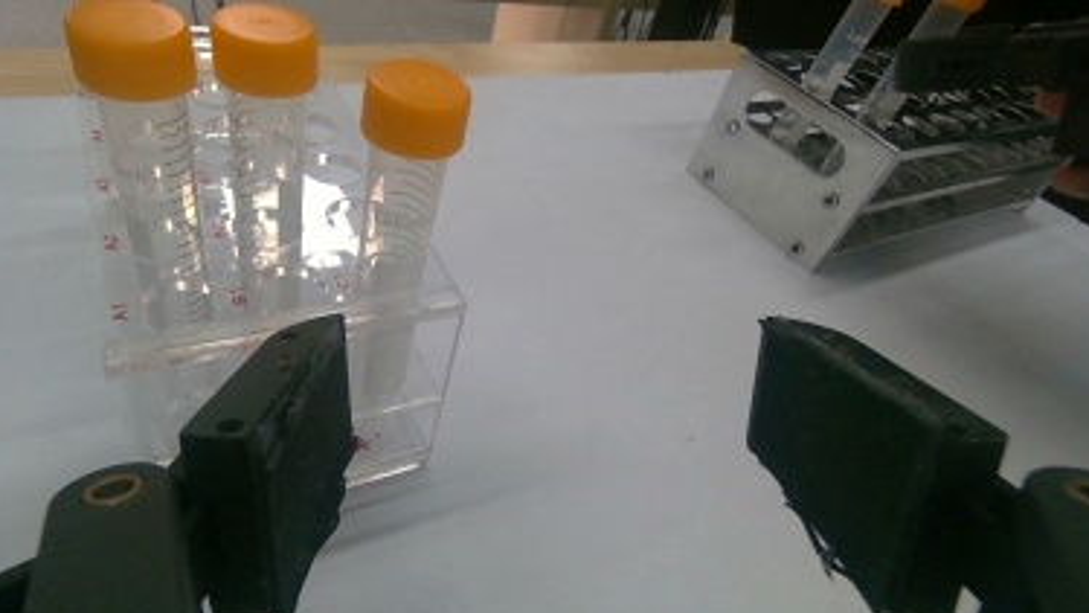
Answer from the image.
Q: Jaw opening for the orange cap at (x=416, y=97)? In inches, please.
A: 0.8 in.
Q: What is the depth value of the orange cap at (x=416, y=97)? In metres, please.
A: 0.118 m.
